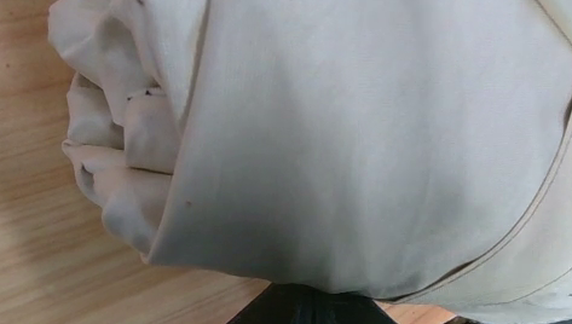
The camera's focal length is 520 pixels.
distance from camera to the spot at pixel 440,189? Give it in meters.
~0.079 meters.
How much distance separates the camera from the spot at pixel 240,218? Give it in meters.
~0.078 meters.
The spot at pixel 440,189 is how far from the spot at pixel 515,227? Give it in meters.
~0.017 meters.
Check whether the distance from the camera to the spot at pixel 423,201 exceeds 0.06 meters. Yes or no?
Yes.
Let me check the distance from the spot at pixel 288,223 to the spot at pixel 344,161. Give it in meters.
~0.013 meters.
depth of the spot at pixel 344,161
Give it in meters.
~0.075 meters.
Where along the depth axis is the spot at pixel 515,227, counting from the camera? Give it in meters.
~0.084 meters.
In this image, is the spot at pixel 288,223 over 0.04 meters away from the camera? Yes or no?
Yes.
